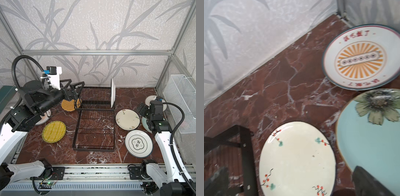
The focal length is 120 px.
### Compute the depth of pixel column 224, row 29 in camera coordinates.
15.9 inches

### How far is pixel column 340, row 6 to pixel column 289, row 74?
12.2 inches

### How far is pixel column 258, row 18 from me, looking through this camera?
16.8 inches

